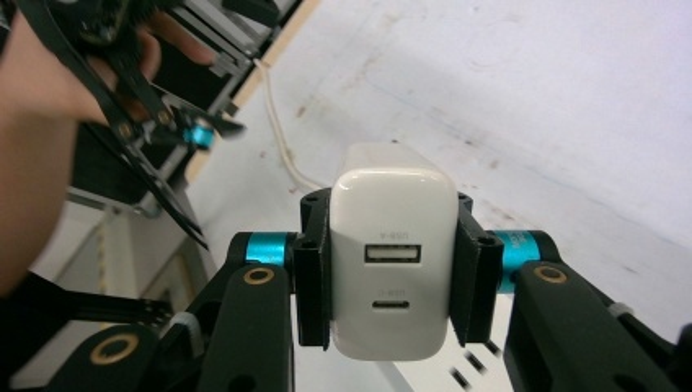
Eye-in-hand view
<question>Is the white USB charger at 392,262 nearer the camera than the point at 289,309 is? Answer in JSON.</question>
<answer>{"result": false}</answer>
<question>Range to the point at 607,258? I need it in meters. Answer in JSON.</question>
<answer>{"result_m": 0.215}</answer>
<question>What's the range from the camera to the point at 338,253? I need it in meters. Answer in JSON.</question>
<answer>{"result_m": 0.087}</answer>
<question>Depth reading at the point at 240,332? I need it in meters. Answer in JSON.</question>
<answer>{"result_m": 0.055}</answer>
<question>What's the depth to the point at 554,236? I need it in meters. Answer in JSON.</question>
<answer>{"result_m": 0.237}</answer>
<question>Does the camera see the point at 485,351 at a greater distance than the point at 438,183? Answer in JSON.</question>
<answer>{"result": true}</answer>
